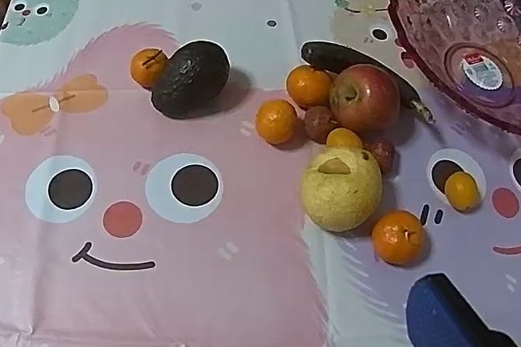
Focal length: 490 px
From the viewpoint of someone looking back toward the camera, is the big red apple located at (365,100) right of the avocado located at (196,72)? Answer in JSON.
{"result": "no"}
Which side of centre would the bowl located at (488,39) appear on in a copy of this photo wrongly mirrored left-to-right once, right or left? Answer in JSON.
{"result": "left"}
Would it be false to say the avocado located at (196,72) is to the left of the big red apple located at (365,100) from the camera's view? Answer in JSON.
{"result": "no"}
Would rotating the camera to the right push the bowl located at (488,39) further from the centre of view? Answer in JSON.
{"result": "no"}
